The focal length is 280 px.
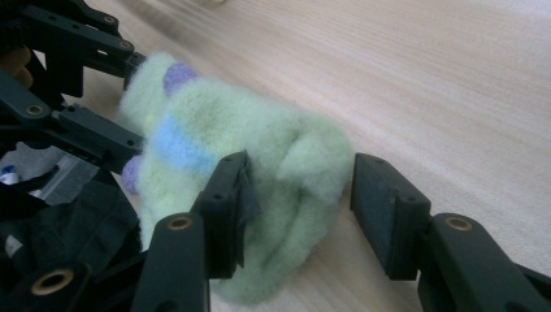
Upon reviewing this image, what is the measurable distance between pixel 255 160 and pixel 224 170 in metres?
0.01

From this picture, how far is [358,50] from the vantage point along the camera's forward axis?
0.479ft

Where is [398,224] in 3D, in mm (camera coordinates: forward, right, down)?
(71, 31, 17)

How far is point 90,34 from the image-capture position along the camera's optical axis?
0.497 feet

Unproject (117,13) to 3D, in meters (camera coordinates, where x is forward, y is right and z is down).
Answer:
(0.262, -0.147, -0.134)

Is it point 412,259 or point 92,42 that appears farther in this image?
point 92,42

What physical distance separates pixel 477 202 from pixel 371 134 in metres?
0.05

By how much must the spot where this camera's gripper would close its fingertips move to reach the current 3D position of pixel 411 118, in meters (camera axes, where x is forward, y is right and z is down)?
(0.009, 0.050, -0.025)

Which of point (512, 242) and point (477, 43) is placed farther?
point (477, 43)

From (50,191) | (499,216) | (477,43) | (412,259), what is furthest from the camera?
(50,191)

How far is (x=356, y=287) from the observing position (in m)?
0.10

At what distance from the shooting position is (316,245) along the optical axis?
11.3 cm

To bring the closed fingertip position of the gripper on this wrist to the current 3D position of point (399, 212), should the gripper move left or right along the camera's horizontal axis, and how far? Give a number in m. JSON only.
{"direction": "right", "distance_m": 0.022}

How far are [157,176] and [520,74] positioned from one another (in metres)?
0.15

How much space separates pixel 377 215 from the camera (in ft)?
0.26

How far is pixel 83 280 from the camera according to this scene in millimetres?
53

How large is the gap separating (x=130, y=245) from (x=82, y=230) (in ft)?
0.19

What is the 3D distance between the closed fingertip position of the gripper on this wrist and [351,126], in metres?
0.04

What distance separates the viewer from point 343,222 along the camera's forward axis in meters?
0.11

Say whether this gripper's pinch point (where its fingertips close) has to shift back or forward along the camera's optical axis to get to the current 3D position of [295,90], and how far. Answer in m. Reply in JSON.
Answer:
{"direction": "forward", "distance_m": 0.039}

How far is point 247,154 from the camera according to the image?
0.305 feet

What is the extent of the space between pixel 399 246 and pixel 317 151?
36 mm

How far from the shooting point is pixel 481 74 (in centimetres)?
11.7

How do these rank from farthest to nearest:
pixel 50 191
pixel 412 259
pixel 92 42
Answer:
pixel 50 191 → pixel 92 42 → pixel 412 259

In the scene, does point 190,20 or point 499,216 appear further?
point 190,20

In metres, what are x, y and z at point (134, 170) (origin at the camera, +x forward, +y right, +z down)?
(0.123, -0.061, 0.006)

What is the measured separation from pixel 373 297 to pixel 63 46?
19.2cm
